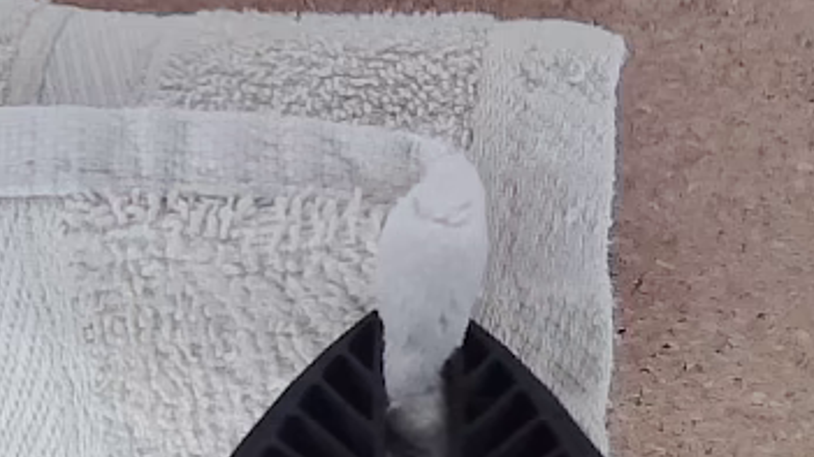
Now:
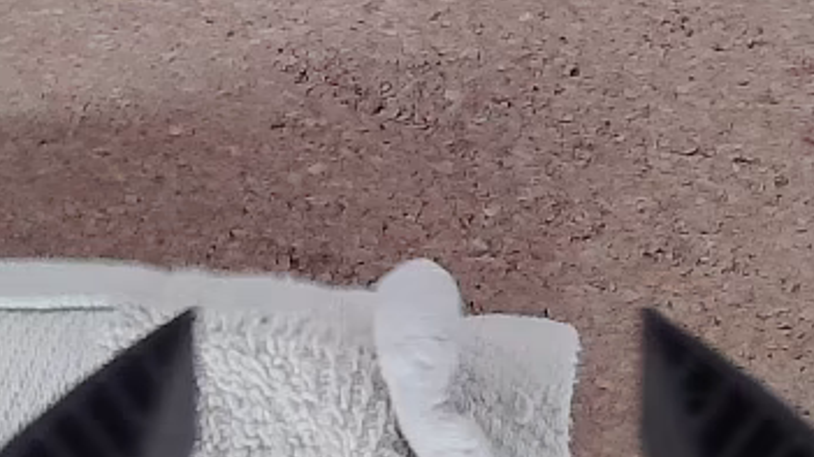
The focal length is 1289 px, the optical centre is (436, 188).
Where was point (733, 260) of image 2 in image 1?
[755, 16]
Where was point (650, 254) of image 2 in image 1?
[685, 3]
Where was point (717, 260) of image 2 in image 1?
[742, 14]
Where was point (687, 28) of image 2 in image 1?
out of view
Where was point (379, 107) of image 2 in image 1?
out of view
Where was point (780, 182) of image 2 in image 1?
out of view
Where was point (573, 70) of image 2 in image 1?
out of view
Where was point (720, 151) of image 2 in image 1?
out of view
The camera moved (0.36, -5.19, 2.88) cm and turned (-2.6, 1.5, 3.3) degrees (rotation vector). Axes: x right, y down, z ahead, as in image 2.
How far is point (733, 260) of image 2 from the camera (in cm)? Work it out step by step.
In image 1: (755, 16)
Lens distortion: too large to triangulate
Estimated depth ≈ 18.0 cm
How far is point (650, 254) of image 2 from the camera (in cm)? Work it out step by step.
In image 1: (685, 3)
Lens distortion: small
Without the rotation = (685, 3) rotated by (2.6, -1.5, -3.3) degrees = (639, -69)
Disparity in y = -69 - 254 = -323 px
Pixels from centre = -69 - 188 = -257 px
Depth = (focal length · move down - pixels from centre · move ahead) / disparity = (1289 · (-5.19) - (-257) · 2.88) / (-323) = (-6689.91 - (-740.16)) / (-323) = -5949.75 / (-323) = 18.4 cm
